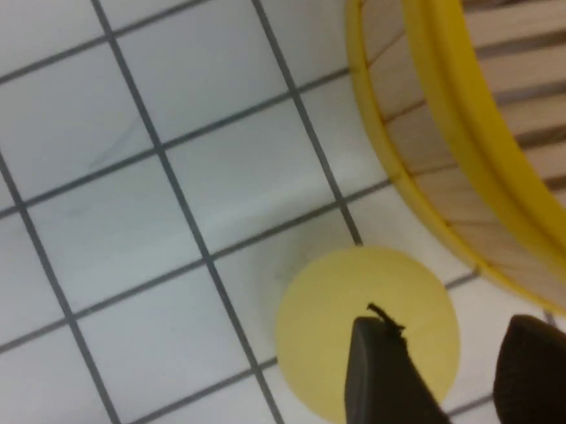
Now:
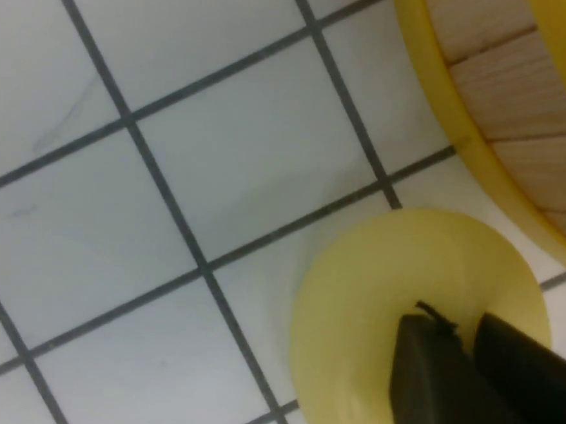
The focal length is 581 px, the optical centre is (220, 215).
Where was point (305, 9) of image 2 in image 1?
[288, 79]
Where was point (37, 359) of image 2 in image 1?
[78, 321]
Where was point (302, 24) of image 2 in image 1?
[286, 89]
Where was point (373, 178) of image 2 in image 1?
[333, 199]
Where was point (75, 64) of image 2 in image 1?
[123, 107]
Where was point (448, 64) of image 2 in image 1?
[384, 121]
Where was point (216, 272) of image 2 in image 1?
[216, 262]
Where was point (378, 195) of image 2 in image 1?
[336, 212]
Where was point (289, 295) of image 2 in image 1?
[269, 282]
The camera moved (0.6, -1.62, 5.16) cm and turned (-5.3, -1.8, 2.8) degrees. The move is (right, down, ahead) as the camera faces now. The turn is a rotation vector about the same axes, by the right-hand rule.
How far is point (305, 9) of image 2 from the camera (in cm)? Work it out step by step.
Same point in image 1: (288, 79)
Lens distortion: small
With the camera's turn undone = (288, 79) rotated by (5.3, 1.8, -2.8) degrees = (300, 16)
Disparity in y = 16 − 9 = 7 px, too small to triangulate
Estimated depth ≈ 13.8 cm
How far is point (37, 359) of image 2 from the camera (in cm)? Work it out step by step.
Same point in image 1: (78, 321)
Lens distortion: small
With the camera's turn undone = (78, 321) rotated by (5.3, 1.8, -2.8) degrees = (103, 272)
Disparity in y = 272 − 359 = -87 px
Pixels from centre = 272 − 215 = 57 px
Depth = (focal length × move down − pixels from centre × move ahead) / disparity = (581 × (-1.62) − 57 × 5.16) / (-87) = (-941.22 − 294.12) / (-87) = -1235.34 / (-87) = 14.2 cm
